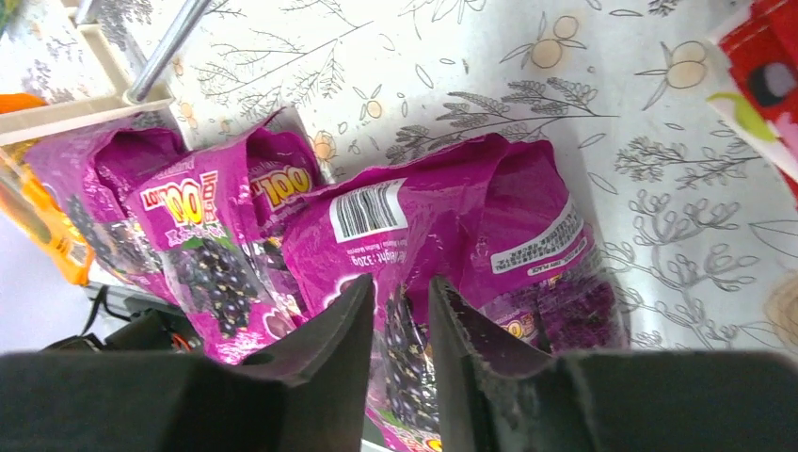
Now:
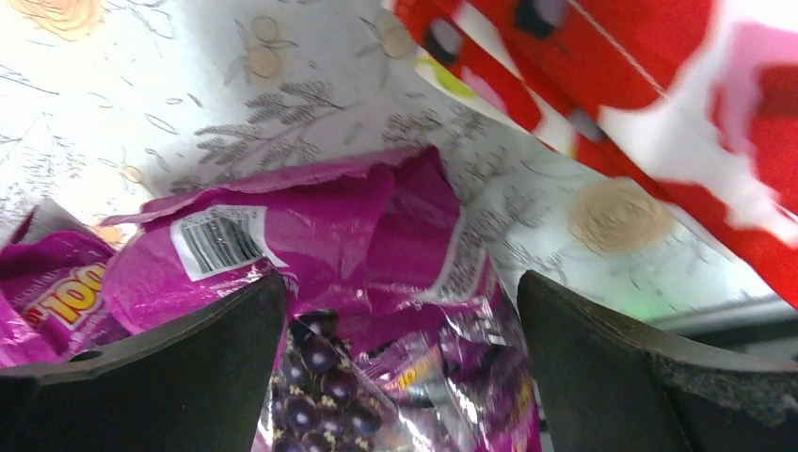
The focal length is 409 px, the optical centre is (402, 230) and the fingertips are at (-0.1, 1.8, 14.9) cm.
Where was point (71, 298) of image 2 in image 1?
[279, 186]
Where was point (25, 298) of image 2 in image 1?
[252, 173]
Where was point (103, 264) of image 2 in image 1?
[305, 170]
